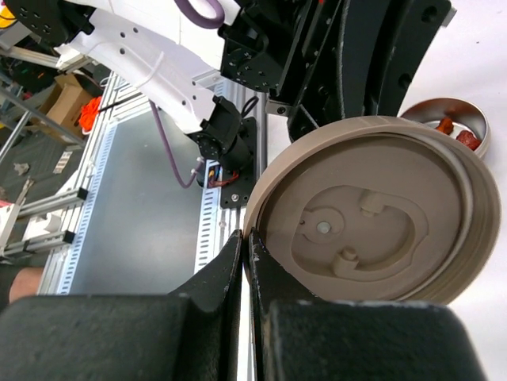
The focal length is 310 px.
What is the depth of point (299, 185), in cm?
13.7
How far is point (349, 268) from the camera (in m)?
0.158
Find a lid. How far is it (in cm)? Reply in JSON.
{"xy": [361, 209], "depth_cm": 14.8}
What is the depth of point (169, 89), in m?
0.429
